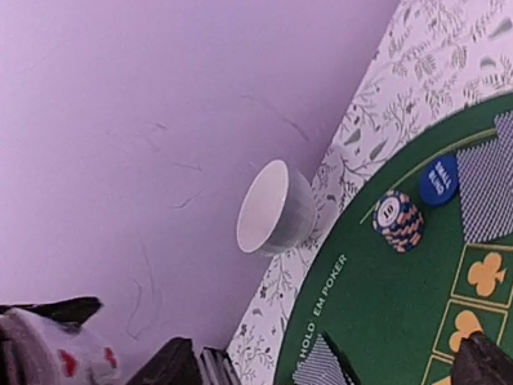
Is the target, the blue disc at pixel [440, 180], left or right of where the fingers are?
Right

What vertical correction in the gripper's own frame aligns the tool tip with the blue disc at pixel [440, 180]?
Down: 10.9 cm

